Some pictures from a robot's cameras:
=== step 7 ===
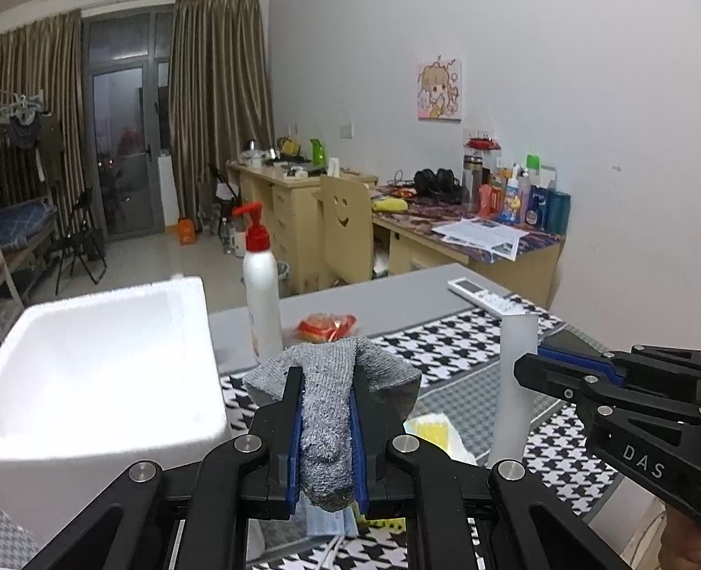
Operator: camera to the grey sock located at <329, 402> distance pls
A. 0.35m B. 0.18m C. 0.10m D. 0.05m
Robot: C
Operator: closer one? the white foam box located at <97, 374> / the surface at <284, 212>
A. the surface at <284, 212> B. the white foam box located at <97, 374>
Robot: B
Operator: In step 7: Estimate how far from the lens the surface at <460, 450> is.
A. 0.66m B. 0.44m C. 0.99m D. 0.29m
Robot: D
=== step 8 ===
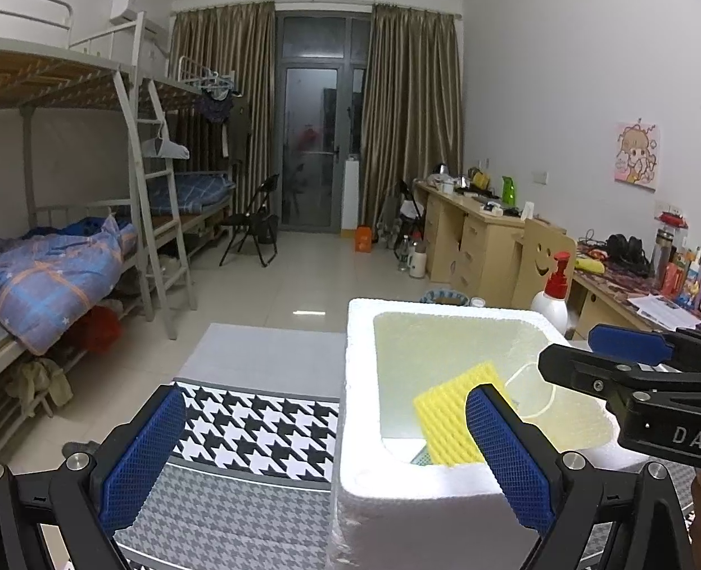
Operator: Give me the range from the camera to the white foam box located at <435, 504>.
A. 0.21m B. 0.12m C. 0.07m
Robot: B
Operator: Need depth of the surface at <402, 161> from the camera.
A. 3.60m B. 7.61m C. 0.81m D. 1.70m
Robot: A
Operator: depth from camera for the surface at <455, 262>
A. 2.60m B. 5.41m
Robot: A
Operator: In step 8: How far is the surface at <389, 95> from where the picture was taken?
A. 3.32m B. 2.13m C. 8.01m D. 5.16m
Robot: A
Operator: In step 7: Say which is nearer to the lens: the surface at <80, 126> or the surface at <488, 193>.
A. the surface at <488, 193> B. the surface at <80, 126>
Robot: A
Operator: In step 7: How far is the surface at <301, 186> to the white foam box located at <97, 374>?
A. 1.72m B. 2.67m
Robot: A
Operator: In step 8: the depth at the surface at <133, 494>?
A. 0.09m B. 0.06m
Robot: B
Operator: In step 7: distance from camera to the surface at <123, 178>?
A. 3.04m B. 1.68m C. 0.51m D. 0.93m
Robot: A
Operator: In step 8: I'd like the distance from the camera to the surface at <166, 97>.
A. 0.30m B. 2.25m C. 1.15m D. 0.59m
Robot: B
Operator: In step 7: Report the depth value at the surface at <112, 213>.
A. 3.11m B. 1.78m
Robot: A
